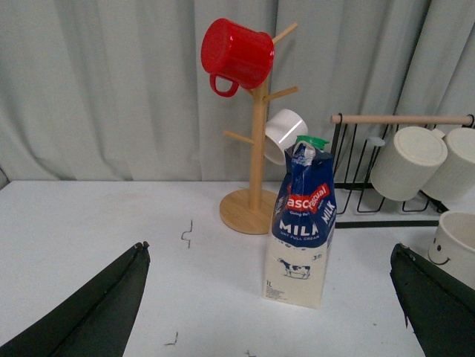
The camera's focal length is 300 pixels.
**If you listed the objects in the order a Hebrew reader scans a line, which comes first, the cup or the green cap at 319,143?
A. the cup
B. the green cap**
B

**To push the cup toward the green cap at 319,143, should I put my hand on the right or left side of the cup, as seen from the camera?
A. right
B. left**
B

